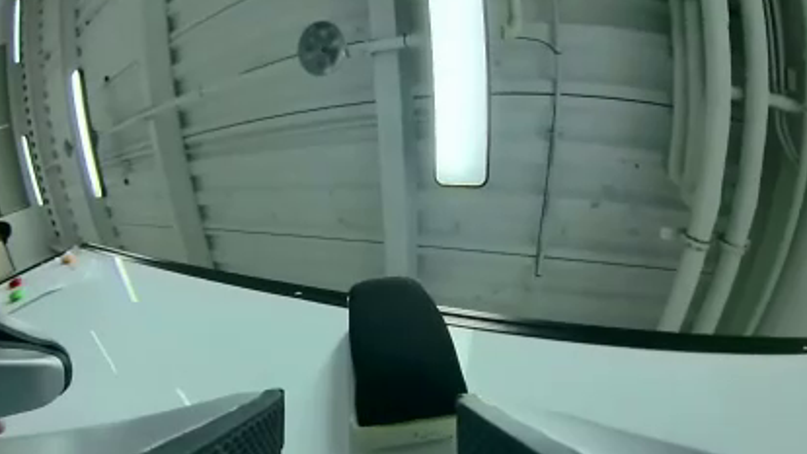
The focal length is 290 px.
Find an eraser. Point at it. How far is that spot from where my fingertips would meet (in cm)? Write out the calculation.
Where the fingertips would meet: pixel (345, 385), depth ≈ 10.7 cm
Eraser: pixel (400, 345), depth ≈ 14.3 cm
Ahead = object depth − fingertip depth = 14.3 − 10.7 = 3.6 cm
Right of the fingertips ≈ 2.5 cm
Down from the fingertips ≈ -0.3 cm
Straight-line distance = √(ahead² + right² + down²) = √(3.6² + 2.5² + (-0.3)²) = 4.4 cm
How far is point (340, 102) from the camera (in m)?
1.39
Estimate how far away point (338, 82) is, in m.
1.35
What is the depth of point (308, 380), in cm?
17.2
